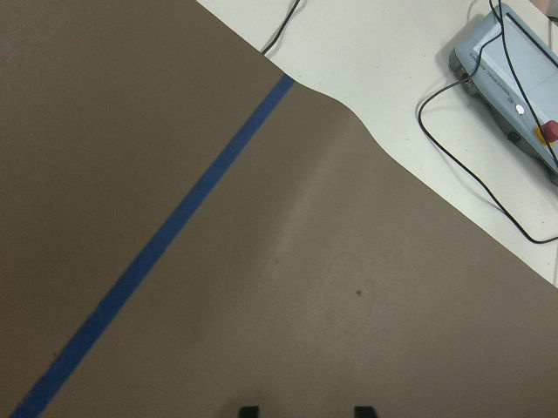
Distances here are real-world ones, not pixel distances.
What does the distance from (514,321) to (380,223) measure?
133 mm

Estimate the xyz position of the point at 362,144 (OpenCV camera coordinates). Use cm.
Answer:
(6.4, -5.2, 31.4)

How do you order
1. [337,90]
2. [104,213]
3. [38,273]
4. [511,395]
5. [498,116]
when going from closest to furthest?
[38,273] < [104,213] < [511,395] < [337,90] < [498,116]

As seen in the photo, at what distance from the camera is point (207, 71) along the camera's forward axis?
280mm

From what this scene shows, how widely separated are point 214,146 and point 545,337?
0.293 m

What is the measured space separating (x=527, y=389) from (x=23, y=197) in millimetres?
348

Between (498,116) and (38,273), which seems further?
(498,116)

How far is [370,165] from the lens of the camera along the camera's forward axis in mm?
311

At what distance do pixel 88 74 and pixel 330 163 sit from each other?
16.7cm

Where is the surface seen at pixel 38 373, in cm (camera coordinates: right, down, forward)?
(-10.8, 7.2, 18.0)

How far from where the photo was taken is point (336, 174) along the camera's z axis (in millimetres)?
294

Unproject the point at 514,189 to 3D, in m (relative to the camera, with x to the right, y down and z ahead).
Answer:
(0.318, -0.030, 0.548)

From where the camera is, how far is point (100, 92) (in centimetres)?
24.3

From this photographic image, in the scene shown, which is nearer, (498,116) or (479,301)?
(479,301)

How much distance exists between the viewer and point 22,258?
19.5cm

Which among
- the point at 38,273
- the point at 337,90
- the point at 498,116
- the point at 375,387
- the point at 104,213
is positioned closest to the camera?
the point at 38,273

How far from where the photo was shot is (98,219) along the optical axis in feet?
0.708

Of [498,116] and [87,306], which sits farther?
[498,116]

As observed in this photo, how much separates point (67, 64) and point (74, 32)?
0.025 meters

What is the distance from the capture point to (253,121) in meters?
0.281

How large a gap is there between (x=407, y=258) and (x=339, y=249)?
0.057 metres

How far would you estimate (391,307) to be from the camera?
0.888 ft

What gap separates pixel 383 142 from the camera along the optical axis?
0.480 meters
